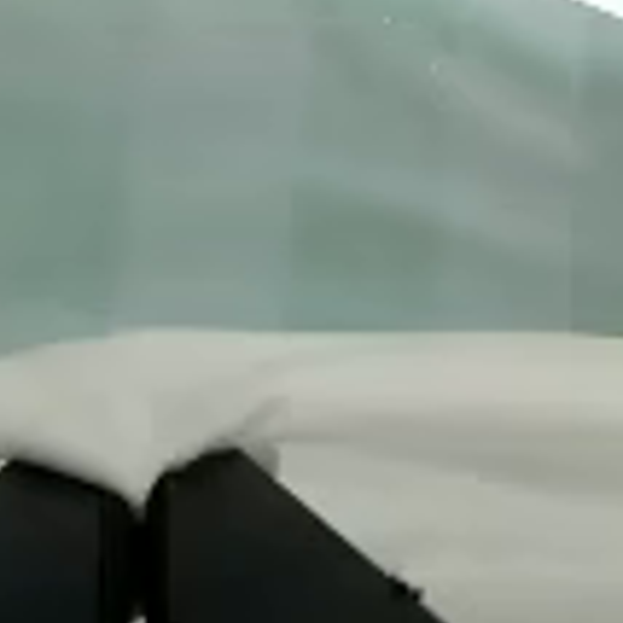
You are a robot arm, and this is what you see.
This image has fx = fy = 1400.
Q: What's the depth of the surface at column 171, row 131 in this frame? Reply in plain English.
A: The camera is separated from the surface at column 171, row 131 by 282 millimeters.
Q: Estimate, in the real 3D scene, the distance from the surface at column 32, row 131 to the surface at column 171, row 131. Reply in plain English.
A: In the real scene, the surface at column 32, row 131 and the surface at column 171, row 131 are separated by 31 millimeters, point to point.
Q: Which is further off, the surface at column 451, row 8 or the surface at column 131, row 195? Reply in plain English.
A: Of the surface at column 451, row 8 and the surface at column 131, row 195, the one with the larger depth is the surface at column 451, row 8.
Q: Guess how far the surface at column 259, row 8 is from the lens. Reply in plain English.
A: The distance from the camera to the surface at column 259, row 8 is 298 millimeters.
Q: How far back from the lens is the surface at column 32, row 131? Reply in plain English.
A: The z-distance from the camera to the surface at column 32, row 131 is 265 millimeters.
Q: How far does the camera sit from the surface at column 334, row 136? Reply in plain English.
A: The picture puts the surface at column 334, row 136 at a depth of 304 millimeters.
